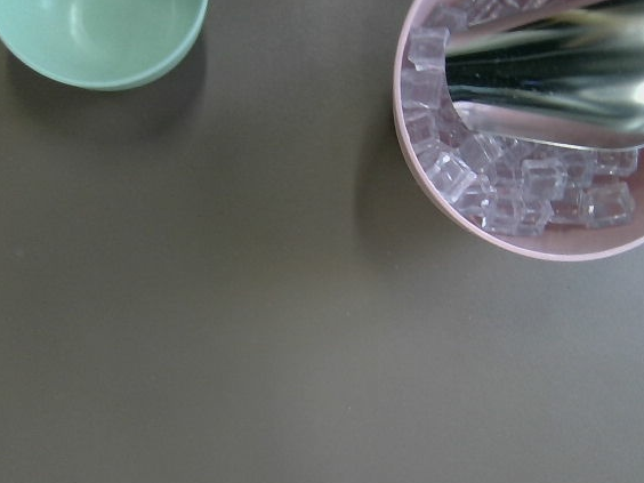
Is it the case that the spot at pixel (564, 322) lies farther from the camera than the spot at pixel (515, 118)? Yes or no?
yes
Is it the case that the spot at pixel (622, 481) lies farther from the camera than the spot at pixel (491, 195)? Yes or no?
yes
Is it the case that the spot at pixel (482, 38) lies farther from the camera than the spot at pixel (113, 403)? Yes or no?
no
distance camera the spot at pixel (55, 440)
about 36.7 cm
